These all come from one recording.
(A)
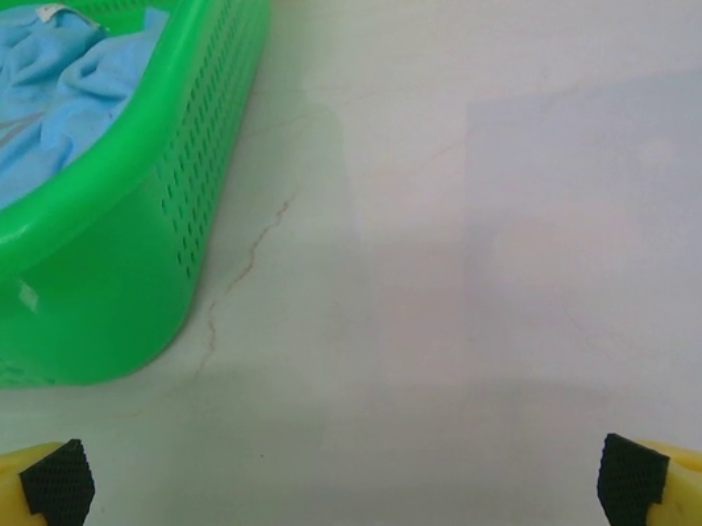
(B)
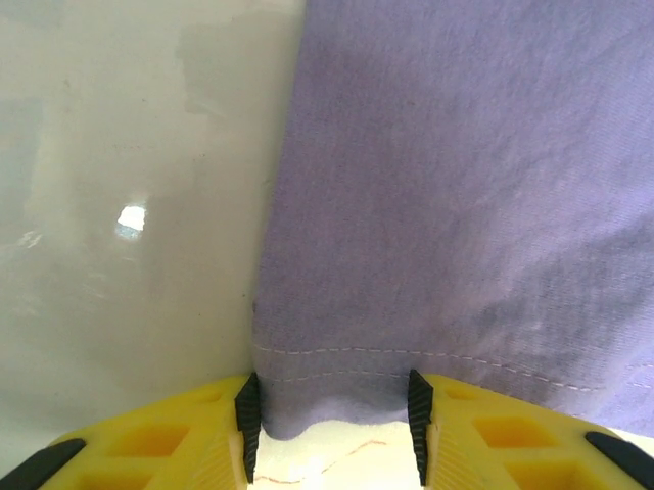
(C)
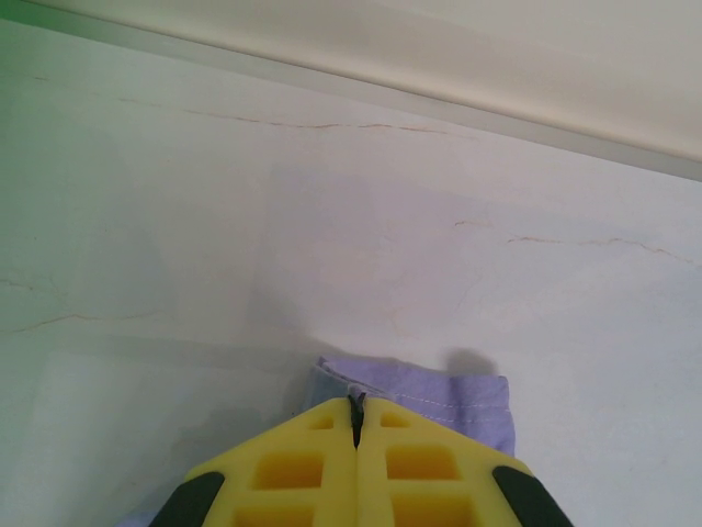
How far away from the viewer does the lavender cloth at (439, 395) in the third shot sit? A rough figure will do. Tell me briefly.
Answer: About 19 centimeters.
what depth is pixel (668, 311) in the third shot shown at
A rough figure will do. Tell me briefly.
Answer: 25 centimeters from the camera.
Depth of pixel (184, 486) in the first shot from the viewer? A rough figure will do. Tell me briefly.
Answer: 16 centimeters.
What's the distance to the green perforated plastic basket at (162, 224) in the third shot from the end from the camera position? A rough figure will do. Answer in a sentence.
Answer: The depth is 16 centimeters.
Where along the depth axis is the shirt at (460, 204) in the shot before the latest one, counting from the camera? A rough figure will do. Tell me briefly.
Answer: Roughly 8 centimeters.
